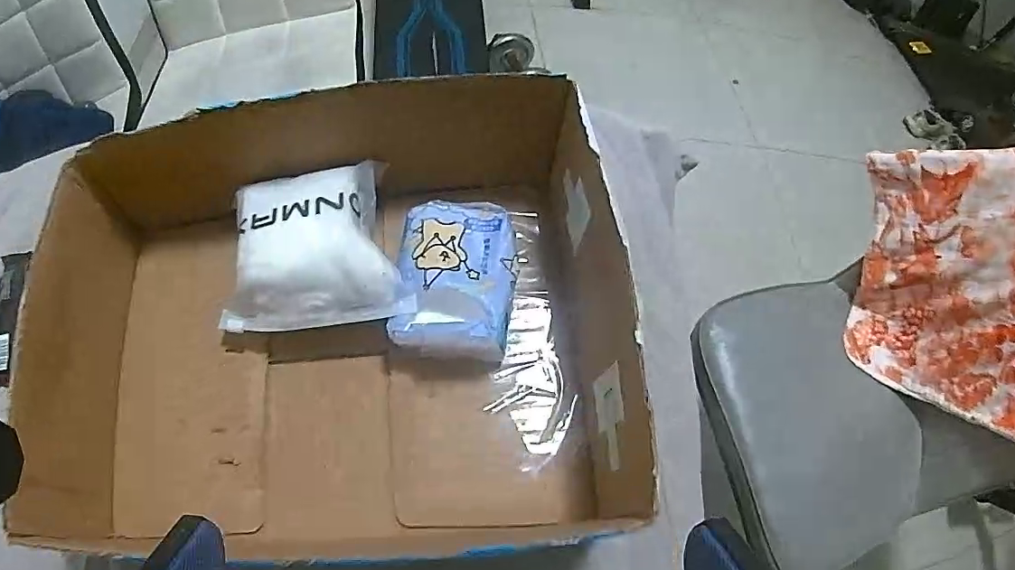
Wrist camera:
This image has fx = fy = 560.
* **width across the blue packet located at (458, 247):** 0.070 m
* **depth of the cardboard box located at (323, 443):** 0.336 m
